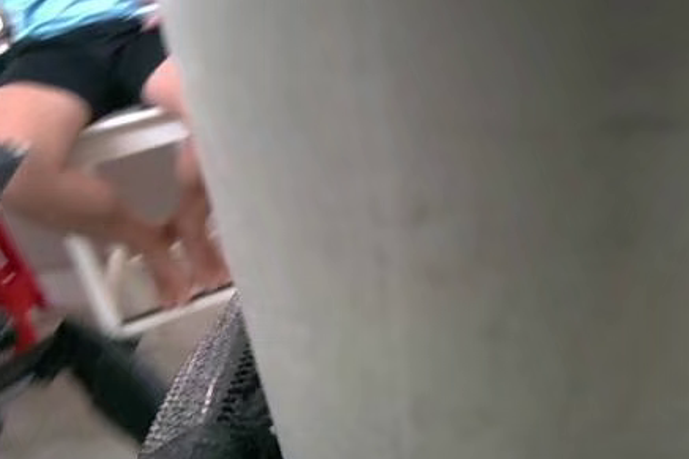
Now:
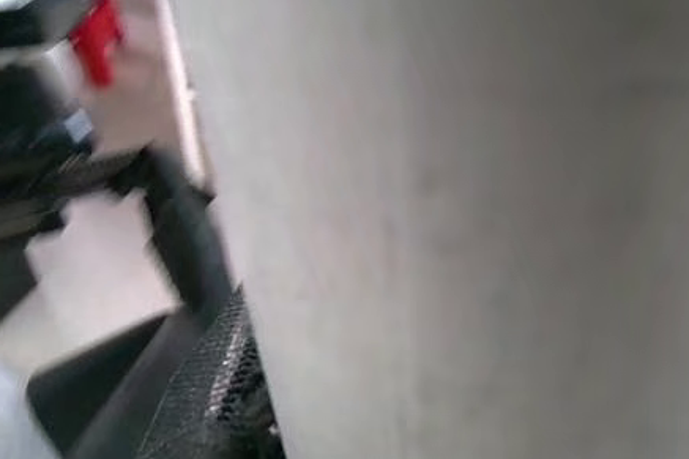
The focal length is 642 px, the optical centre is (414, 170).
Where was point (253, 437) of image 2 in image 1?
on the gripper
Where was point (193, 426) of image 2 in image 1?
on the gripper
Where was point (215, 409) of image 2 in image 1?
on the gripper
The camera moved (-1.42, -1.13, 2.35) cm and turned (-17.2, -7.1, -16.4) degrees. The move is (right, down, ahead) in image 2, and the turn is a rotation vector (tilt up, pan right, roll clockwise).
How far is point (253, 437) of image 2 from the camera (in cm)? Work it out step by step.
Match in image 1: it moves with the camera, so can't triangulate
Estimated depth ≈ 6.2 cm
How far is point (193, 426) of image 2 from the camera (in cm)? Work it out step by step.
Match in image 1: it moves with the camera, so can't triangulate
Estimated depth ≈ 6.3 cm
